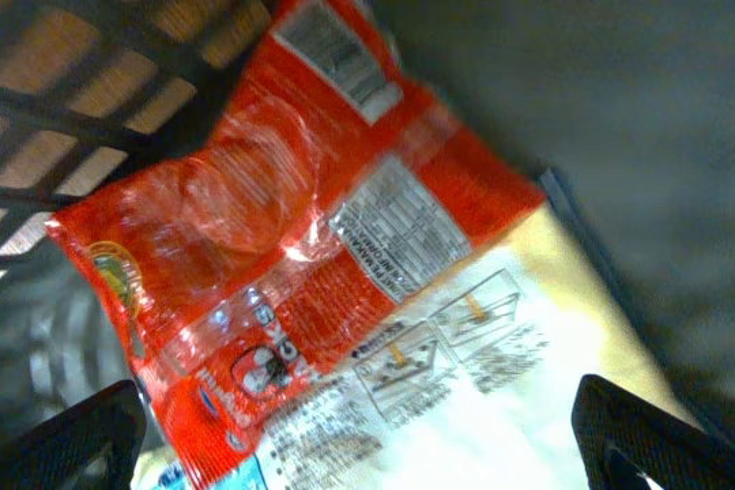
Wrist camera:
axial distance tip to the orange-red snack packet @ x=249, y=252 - 5.9 cm.
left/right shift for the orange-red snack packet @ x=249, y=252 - 3.6 cm to the left.
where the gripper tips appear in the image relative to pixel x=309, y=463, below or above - Above.
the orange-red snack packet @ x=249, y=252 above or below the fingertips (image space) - Above.
